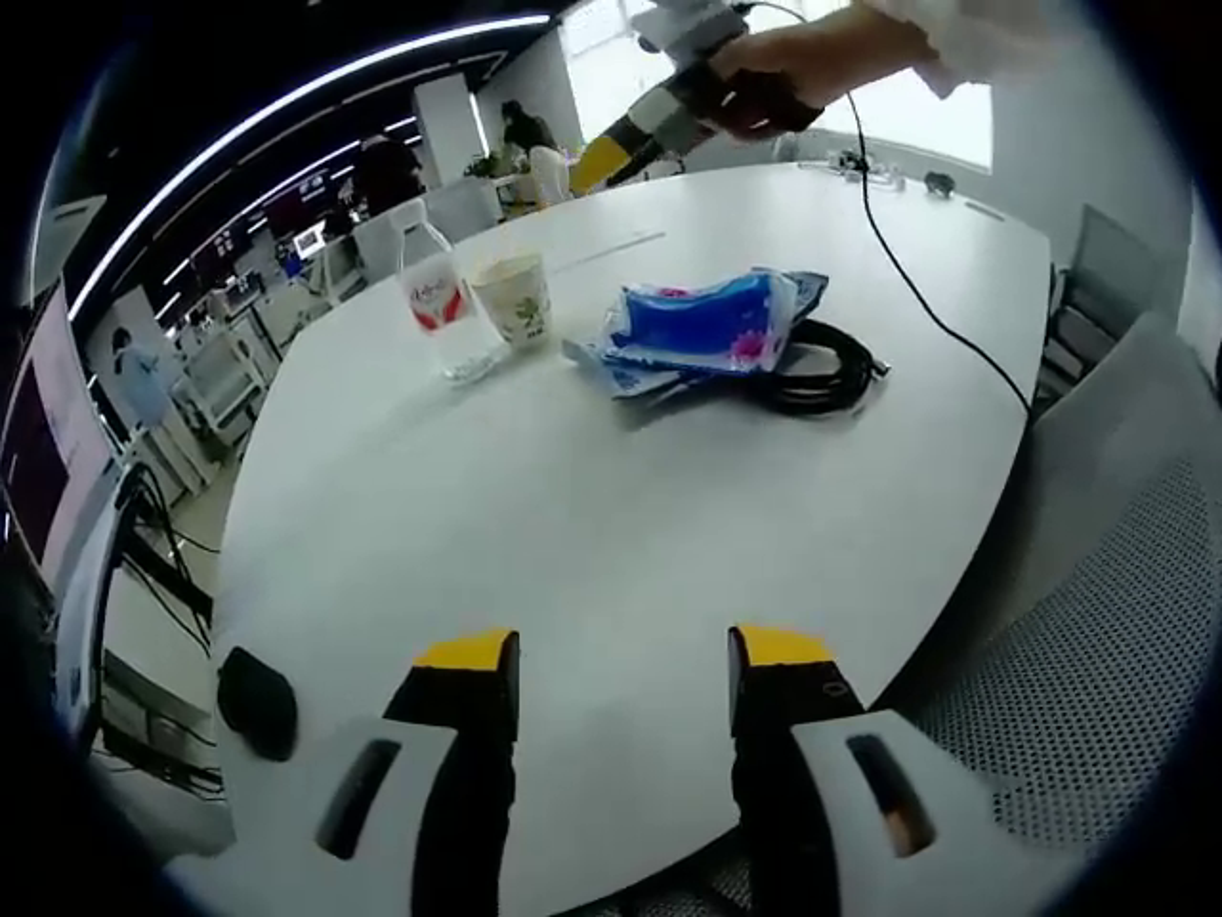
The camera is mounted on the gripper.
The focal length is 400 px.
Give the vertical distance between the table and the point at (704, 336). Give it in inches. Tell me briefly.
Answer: The point at (704, 336) is 1.2 inches above the table.
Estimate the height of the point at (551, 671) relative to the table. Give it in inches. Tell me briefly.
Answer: The point at (551, 671) is 0.0 inches above the table.
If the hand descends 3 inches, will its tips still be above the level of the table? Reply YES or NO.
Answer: NO
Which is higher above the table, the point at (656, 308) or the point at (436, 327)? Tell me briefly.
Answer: The one that's higher is the point at (436, 327).
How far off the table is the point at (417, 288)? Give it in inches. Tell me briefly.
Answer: Relative to the table, the height of the point at (417, 288) is 4.1 inches.
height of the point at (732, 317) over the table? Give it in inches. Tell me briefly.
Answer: The point at (732, 317) is 1.6 inches above the table.
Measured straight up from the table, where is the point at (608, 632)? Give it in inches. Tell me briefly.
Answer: Measured up from the table, the point at (608, 632) is at 0.0 inches.
